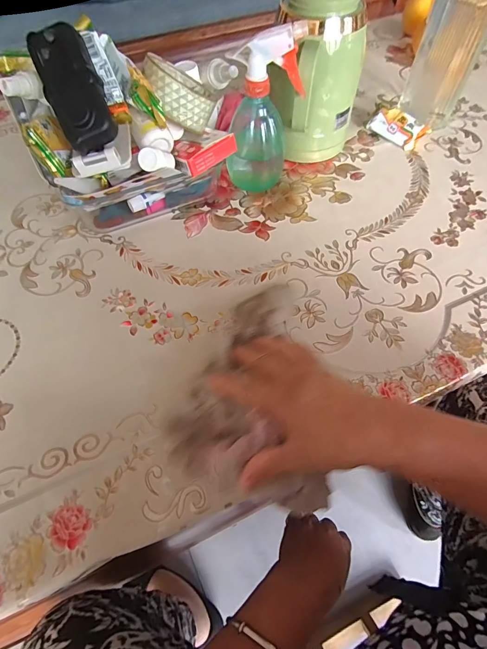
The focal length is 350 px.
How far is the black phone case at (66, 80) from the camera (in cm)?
32.7
